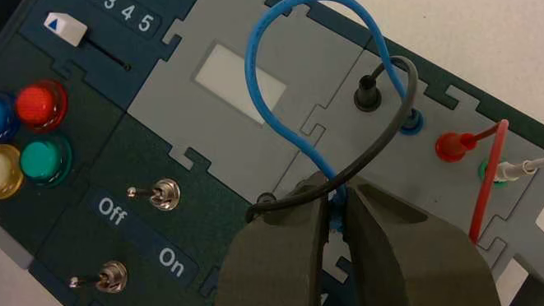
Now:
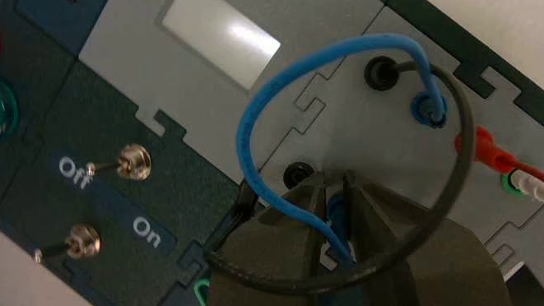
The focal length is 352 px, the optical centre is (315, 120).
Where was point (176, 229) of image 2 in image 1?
[199, 255]
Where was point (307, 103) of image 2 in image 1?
[310, 128]
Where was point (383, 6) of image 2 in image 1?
[363, 49]
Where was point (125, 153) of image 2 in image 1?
[159, 184]
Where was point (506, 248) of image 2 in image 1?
[499, 240]
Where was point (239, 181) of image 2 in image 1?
[255, 203]
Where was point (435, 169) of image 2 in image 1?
[422, 173]
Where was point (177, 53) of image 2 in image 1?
[206, 101]
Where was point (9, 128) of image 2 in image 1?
[61, 176]
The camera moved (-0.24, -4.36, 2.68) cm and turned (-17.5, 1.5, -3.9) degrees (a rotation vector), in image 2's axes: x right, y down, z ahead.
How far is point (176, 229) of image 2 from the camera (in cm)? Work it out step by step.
In image 1: (199, 255)
Lens distortion: small
Corrected for the turn = (199, 255) rotated by (17.5, -1.5, 3.9) degrees = (191, 134)
Disparity in y = 134 − 229 = -95 px
Pixels from centre = 134 − 120 = 14 px
Depth = (focal length × move down − pixels from centre × move ahead) / disparity = (352 × (-4.36) − 14 × 2.68) / (-95) = (-1534.72 − 37.52) / (-95) = -1572.24 / (-95) = 16.5 cm
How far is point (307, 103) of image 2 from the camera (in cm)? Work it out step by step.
In image 1: (310, 128)
Lens distortion: small
Corrected for the turn = (310, 128) rotated by (17.5, -1.5, 3.9) degrees = (304, 17)
Disparity in y = 17 − 103 = -86 px
Pixels from centre = 17 − 120 = -103 px
Depth = (focal length × move down − pixels from centre × move ahead) / disparity = (352 × (-4.36) − (-103) × 2.68) / (-86) = (-1534.72 − (-276.04)) / (-86) = -1258.68 / (-86) = 14.6 cm
